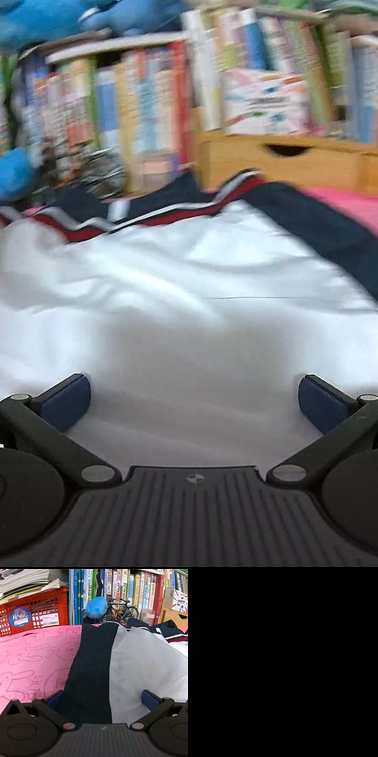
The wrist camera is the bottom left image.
**Question:** Give me the direct distance from the bookshelf at pixel (135,590) to the model bicycle at pixel (120,610). [inches] Round it. Reply in plain English.
**Answer:** A straight line from the bookshelf at pixel (135,590) to the model bicycle at pixel (120,610) would be 4 inches long.

**Question:** Give me the direct distance from the red crate at pixel (26,612) to the pink rabbit-print cloth at pixel (20,662). [inches] Round it. Reply in plain English.
**Answer:** A straight line from the red crate at pixel (26,612) to the pink rabbit-print cloth at pixel (20,662) would be 9 inches long.

**Question:** Give me the direct distance from the blue plush at pixel (96,607) to the point at (71,636). [inches] Round it. Reply in plain English.
**Answer:** A straight line from the blue plush at pixel (96,607) to the point at (71,636) would be 5 inches long.

**Question:** Give me the direct distance from the point at (171,600) to the point at (20,607). [inches] Round it. Reply in plain English.
**Answer:** A straight line from the point at (171,600) to the point at (20,607) would be 22 inches long.

**Question:** Give me the direct distance from the point at (140,589) to the point at (59,749). [inches] Round it. Reply in plain English.
**Answer:** A straight line from the point at (140,589) to the point at (59,749) would be 19 inches long.

**Question:** Give me the direct distance from the point at (185,638) to the point at (37,596). [inches] Round it. Reply in plain English.
**Answer:** A straight line from the point at (185,638) to the point at (37,596) would be 18 inches long.

**Question:** How far is the point at (185,638) from where the picture was taken? [inches] Round it. Reply in plain English.
**Answer:** The distance between the camera and the point at (185,638) comes out to 10 inches.

**Question:** Can you tell me whether the red crate at pixel (26,612) or the pink rabbit-print cloth at pixel (20,662) is closer to the camera? Reply in plain English.
**Answer:** When the red crate at pixel (26,612) and the pink rabbit-print cloth at pixel (20,662) are compared by distance to the camera, the closer is the pink rabbit-print cloth.

